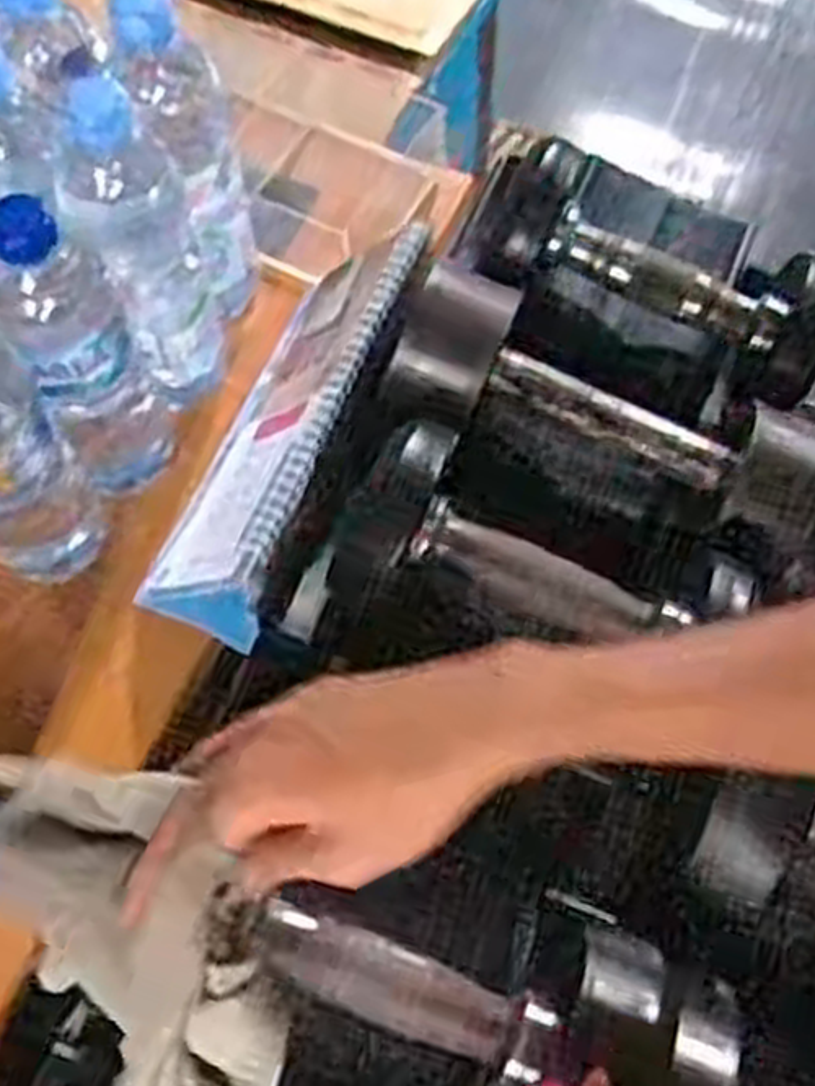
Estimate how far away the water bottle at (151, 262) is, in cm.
69.9
